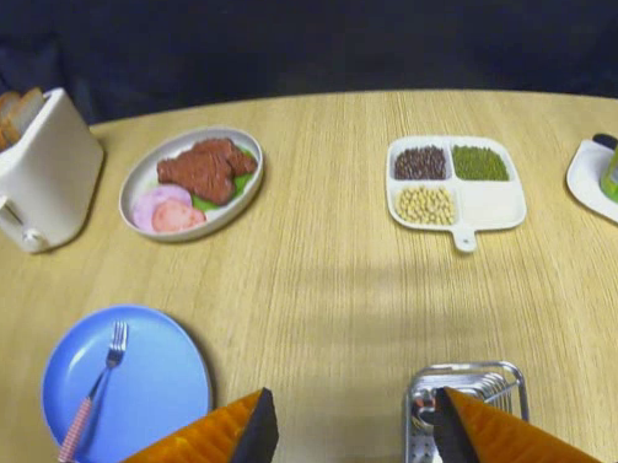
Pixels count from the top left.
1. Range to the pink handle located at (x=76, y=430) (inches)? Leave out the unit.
10.9
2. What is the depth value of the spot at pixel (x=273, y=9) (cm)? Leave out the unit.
55.2
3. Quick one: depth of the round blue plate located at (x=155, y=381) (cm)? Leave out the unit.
33.3
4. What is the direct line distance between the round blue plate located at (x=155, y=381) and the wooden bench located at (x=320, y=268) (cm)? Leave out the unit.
20.6
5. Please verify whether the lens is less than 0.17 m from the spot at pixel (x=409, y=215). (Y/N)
N
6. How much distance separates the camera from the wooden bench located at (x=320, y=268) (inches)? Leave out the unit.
15.6
